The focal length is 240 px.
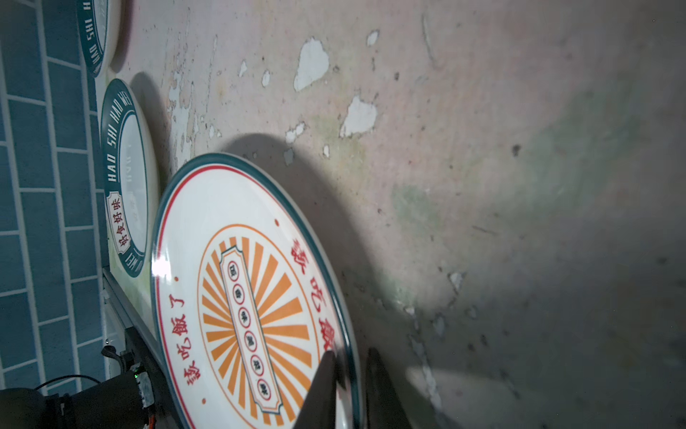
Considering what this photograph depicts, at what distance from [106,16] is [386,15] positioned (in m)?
0.307

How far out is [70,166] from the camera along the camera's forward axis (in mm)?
406

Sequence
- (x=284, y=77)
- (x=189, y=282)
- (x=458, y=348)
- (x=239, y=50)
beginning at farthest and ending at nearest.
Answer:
(x=189, y=282), (x=239, y=50), (x=284, y=77), (x=458, y=348)

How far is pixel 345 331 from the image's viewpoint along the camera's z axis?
84 millimetres

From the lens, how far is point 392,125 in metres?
0.083

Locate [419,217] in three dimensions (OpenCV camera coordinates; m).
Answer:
(0.024, -0.002, 0.080)

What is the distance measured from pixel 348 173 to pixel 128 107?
0.878 ft

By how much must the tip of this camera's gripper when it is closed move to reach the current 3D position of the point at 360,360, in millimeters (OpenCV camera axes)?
(6, 2, 6)

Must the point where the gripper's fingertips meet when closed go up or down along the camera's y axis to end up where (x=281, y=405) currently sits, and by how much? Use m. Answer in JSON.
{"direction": "down", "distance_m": 0.040}

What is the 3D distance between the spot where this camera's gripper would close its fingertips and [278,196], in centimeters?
6.8

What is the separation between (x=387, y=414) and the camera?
63 mm

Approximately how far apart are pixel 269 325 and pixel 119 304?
438mm

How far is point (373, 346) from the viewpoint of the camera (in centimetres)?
9.5

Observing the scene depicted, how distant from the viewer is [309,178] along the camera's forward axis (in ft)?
0.358

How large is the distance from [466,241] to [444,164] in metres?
0.023

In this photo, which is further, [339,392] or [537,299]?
[339,392]

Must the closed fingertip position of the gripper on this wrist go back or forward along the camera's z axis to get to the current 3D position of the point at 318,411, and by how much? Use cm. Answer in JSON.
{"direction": "back", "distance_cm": 2.9}

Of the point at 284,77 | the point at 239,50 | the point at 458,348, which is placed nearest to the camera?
the point at 458,348

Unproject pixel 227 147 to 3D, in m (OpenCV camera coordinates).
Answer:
(-0.075, -0.045, 0.150)

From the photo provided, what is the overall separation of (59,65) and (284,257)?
55.5 centimetres

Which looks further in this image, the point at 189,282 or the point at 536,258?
the point at 189,282

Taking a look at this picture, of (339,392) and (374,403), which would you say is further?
(339,392)

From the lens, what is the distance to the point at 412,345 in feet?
0.280

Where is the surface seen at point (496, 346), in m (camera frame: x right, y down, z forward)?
(0.042, 0.033, 0.070)

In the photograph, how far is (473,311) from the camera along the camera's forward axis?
0.238 feet

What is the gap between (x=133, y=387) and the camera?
266 millimetres

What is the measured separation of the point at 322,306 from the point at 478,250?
5.9cm
